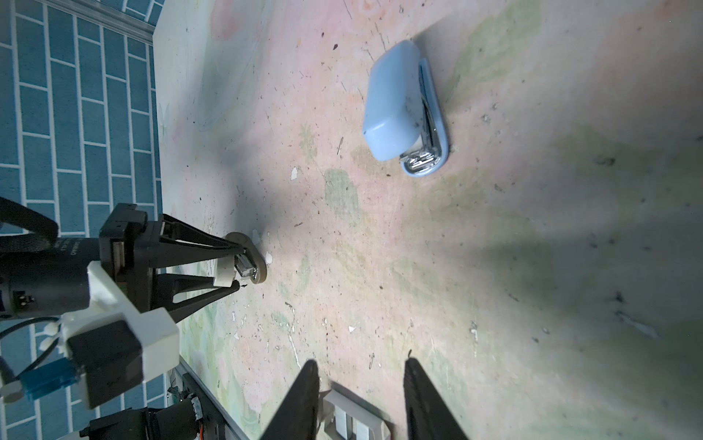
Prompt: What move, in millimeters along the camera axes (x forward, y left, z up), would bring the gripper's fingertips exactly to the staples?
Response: (87, 2, -79)

